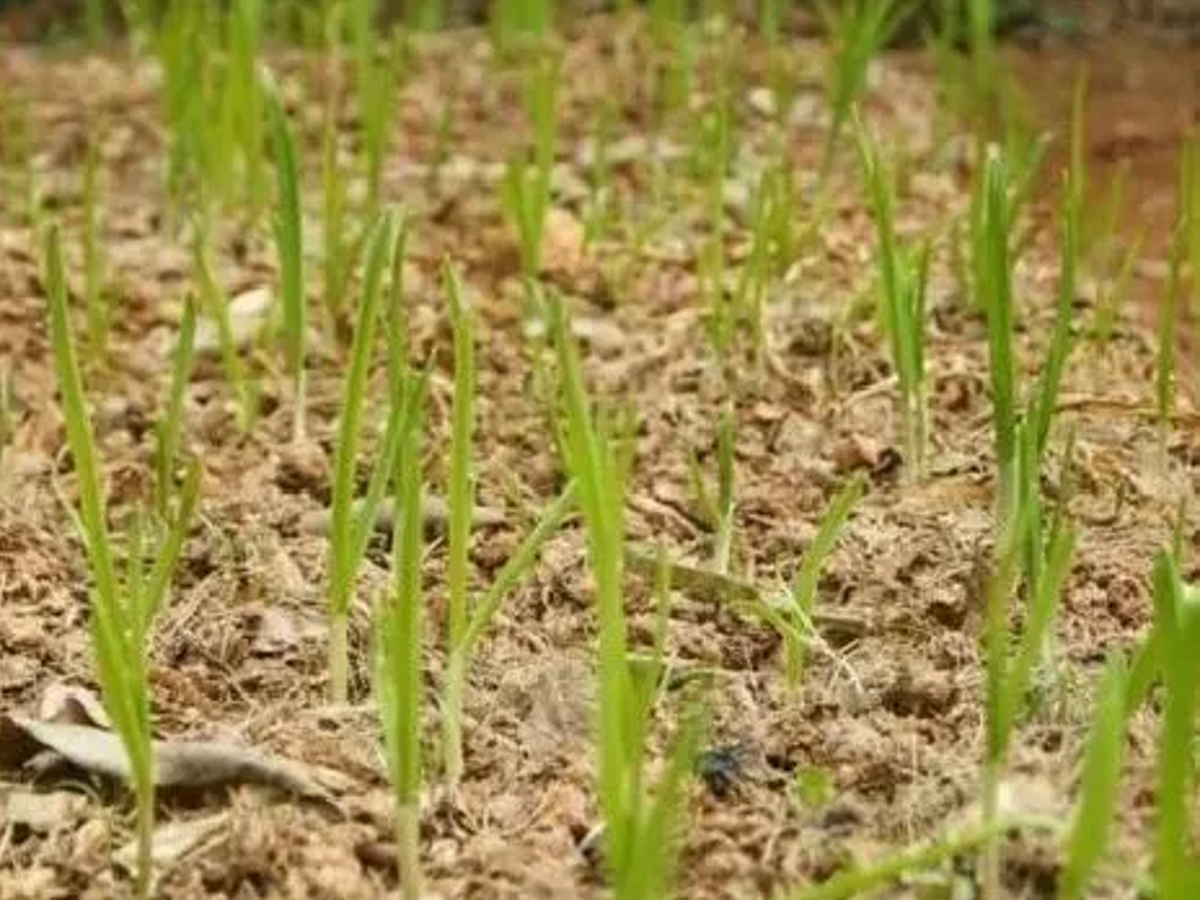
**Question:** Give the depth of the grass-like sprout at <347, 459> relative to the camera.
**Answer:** approximately 30.8 inches

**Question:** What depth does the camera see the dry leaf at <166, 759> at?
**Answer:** approximately 30.4 inches

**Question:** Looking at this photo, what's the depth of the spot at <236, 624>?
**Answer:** approximately 33.5 inches

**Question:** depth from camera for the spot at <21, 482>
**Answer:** approximately 37.7 inches

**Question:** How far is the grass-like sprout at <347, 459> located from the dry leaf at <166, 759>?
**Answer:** approximately 2.6 inches

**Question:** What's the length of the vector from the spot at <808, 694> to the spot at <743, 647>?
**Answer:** approximately 1.1 inches

